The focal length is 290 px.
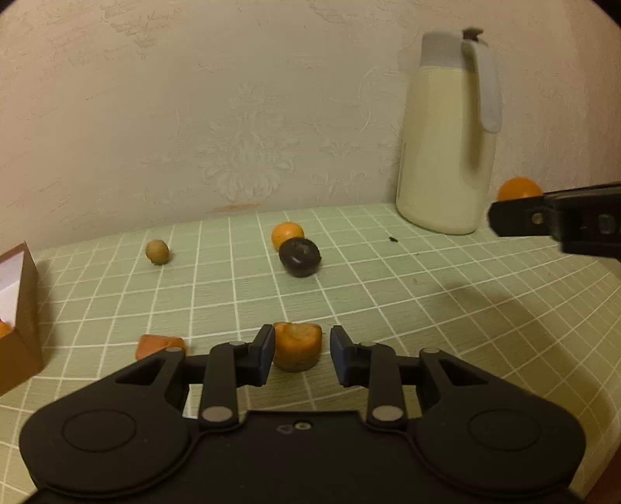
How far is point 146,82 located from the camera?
27.6 cm

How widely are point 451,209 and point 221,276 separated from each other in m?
0.281

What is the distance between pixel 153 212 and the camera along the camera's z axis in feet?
1.213

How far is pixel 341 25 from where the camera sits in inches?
11.55

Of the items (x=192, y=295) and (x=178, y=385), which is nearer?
(x=178, y=385)

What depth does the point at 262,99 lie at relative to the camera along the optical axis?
0.331 meters

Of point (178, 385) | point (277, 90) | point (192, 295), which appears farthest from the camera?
point (277, 90)

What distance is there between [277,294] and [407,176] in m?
0.239

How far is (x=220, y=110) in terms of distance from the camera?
0.326 meters

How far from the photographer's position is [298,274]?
0.860 ft

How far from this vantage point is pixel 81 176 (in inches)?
12.14

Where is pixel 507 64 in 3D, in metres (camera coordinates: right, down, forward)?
(0.397, -0.387, 0.355)

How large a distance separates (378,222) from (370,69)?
224 millimetres

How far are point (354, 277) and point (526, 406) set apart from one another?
21.9cm

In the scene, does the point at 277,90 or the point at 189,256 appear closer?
the point at 189,256

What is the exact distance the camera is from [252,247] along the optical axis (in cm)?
31.3

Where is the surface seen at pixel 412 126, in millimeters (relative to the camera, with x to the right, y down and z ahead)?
(137, -172, 319)

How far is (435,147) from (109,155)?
421 millimetres

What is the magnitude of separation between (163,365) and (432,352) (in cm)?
9.3

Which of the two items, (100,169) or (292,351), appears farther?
(100,169)

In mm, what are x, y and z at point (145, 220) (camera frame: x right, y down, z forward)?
(-229, -61, 371)

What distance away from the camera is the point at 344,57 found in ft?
1.052

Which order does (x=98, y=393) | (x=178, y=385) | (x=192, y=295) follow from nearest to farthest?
1. (x=98, y=393)
2. (x=178, y=385)
3. (x=192, y=295)
